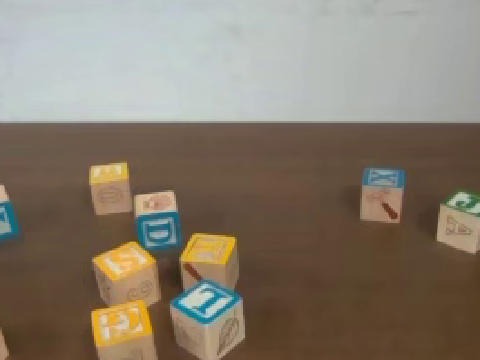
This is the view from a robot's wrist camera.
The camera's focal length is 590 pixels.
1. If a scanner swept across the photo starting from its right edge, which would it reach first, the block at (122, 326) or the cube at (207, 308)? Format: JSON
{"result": "the cube"}
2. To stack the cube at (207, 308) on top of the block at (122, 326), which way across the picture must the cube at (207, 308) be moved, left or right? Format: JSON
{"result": "left"}
